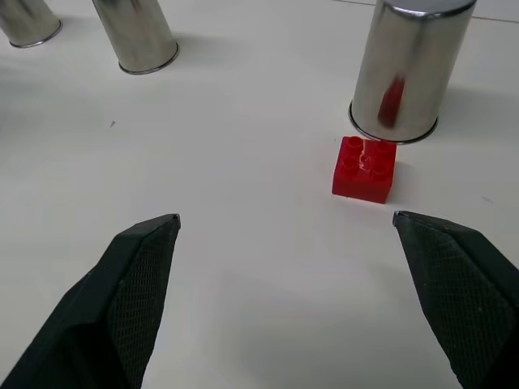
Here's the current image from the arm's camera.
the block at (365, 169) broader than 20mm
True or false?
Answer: true
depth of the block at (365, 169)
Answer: about 7.1in
